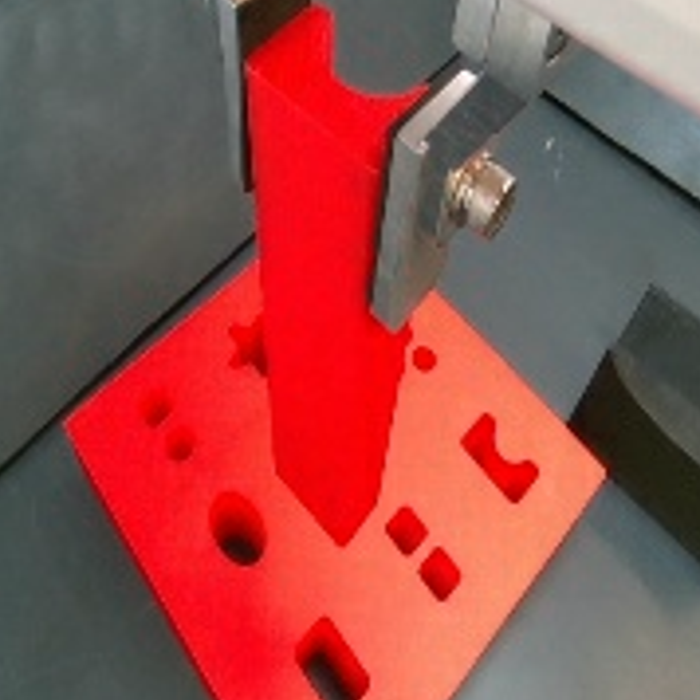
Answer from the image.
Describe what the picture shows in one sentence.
Your metal gripper jaws are holding a tall red block with a curved notch above a red board with holes of various shapes, on a dark grey surface.
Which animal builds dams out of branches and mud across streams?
The beaver
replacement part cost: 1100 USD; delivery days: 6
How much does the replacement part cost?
1100 USD
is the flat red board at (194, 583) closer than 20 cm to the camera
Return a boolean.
false
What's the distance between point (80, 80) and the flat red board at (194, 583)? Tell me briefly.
Approximately 26 cm.
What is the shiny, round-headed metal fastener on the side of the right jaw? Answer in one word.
Screw
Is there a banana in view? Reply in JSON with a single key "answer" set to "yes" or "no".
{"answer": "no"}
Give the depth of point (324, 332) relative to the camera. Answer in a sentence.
It's roughly 17 cm from the lens.
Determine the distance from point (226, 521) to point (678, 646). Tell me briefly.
Around 27 cm, point to point.
